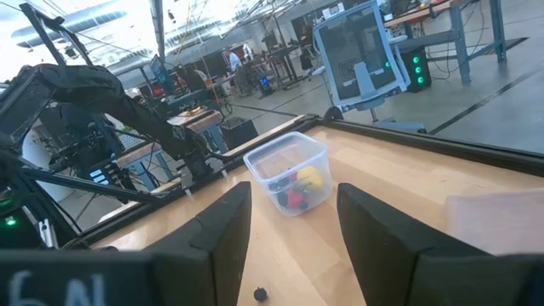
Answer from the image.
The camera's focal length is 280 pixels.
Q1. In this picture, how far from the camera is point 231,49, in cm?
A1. about 483.3 centimeters

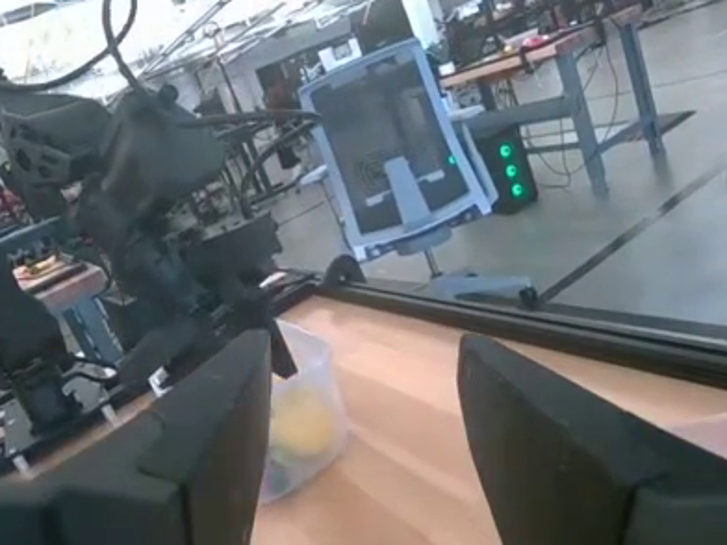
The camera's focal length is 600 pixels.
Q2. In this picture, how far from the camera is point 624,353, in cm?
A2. about 45.8 centimeters

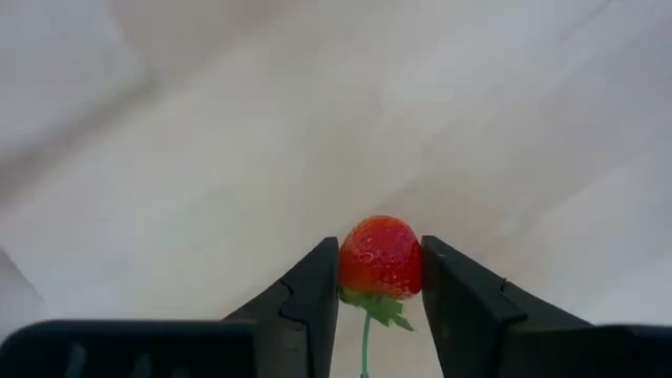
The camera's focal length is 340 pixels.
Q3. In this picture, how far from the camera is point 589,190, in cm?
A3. about 15.9 centimeters

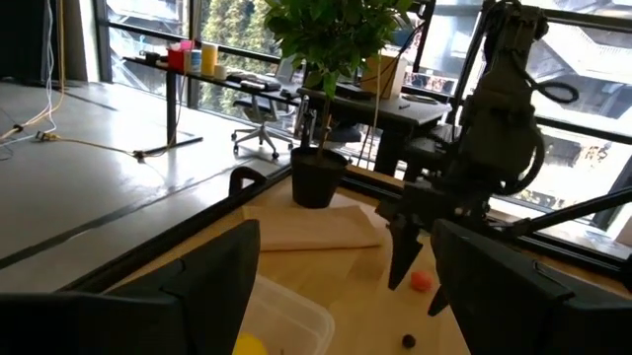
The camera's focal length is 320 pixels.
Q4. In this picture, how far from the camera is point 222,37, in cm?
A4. about 336.2 centimeters

